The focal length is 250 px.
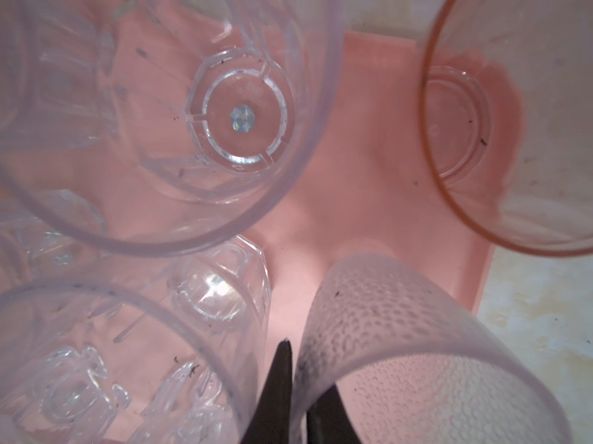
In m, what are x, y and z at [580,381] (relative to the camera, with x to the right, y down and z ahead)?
(0.176, 0.092, 0.156)

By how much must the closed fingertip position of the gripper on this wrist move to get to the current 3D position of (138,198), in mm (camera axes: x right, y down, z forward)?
(-92, -59, 50)

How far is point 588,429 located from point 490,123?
196 millimetres

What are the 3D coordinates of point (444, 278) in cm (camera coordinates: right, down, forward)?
(8.6, 3.0, 14.4)

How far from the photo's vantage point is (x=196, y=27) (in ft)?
0.408

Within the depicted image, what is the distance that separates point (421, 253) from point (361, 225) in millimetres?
37

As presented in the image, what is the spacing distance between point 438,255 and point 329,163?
0.259ft

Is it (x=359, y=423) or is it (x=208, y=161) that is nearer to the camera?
(x=359, y=423)

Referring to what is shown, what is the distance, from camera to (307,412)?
0.229ft

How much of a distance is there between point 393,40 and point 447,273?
0.399 feet

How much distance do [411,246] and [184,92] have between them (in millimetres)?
149

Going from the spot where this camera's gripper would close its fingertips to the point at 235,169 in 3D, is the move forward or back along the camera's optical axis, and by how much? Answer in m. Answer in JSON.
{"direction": "forward", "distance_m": 0.043}

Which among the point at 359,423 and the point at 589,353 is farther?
the point at 589,353

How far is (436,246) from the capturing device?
5.54 inches

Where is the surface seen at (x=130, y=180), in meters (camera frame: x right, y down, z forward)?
(-0.095, -0.023, 0.144)

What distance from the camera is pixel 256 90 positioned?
130mm

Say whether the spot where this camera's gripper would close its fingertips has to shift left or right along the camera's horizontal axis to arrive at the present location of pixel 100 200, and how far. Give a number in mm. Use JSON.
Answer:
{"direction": "left", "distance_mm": 115}

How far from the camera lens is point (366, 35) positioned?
0.121 metres

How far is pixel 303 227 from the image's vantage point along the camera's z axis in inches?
5.68

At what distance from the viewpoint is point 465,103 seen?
0.123m

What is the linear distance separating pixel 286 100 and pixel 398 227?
0.294ft

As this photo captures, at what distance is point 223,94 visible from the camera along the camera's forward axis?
131 millimetres

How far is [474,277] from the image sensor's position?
5.48 inches

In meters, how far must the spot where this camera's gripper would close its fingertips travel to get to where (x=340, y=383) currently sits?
0.051
